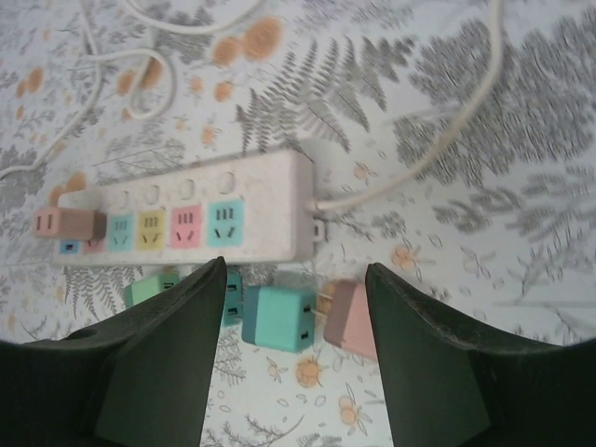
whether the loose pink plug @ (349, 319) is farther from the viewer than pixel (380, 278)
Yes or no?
Yes
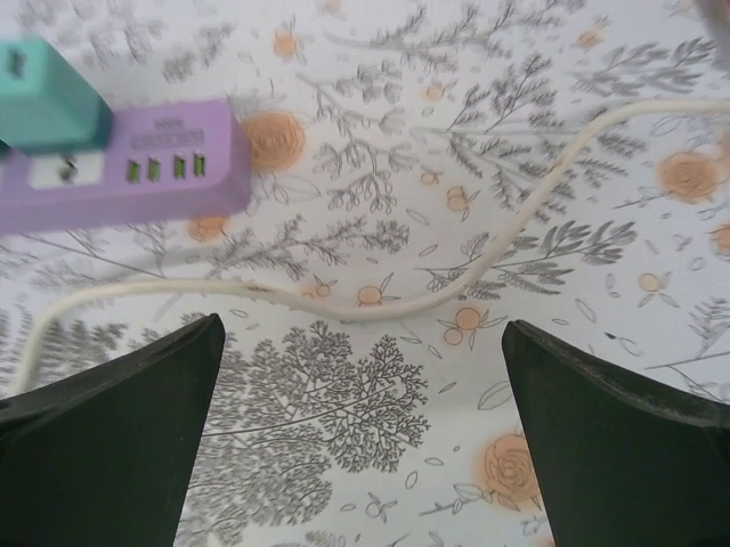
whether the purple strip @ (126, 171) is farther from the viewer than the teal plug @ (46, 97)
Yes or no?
Yes
